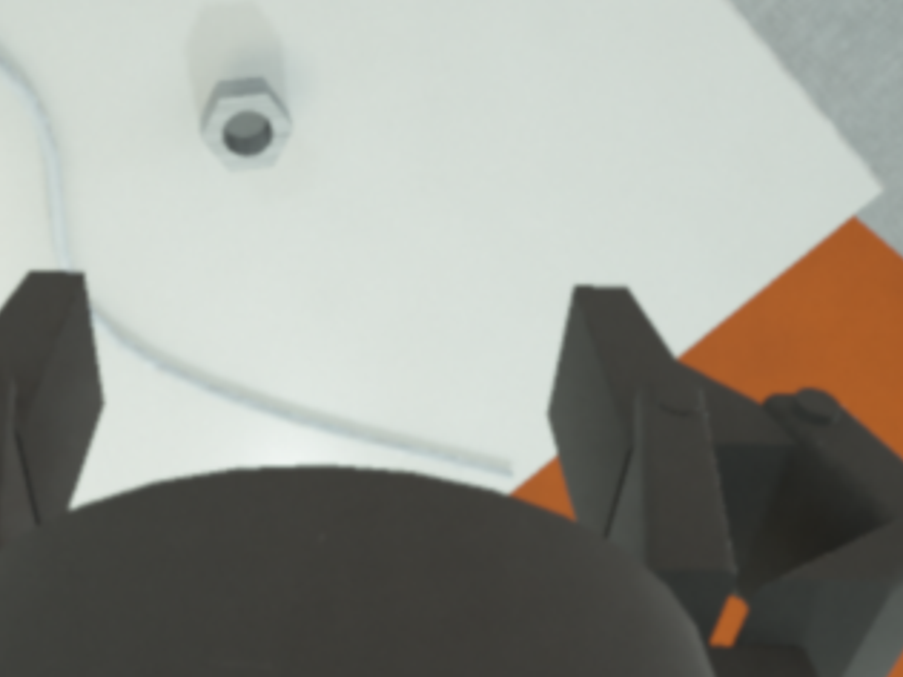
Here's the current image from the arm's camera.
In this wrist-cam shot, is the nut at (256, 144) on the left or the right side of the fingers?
Left
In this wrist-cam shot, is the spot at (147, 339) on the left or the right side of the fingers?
Left
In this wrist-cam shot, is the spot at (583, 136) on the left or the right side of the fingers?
Right
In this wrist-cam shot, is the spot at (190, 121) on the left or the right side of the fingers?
Left
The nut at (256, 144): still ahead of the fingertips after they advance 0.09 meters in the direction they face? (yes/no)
Yes
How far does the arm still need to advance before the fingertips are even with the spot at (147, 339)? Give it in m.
0.175 meters
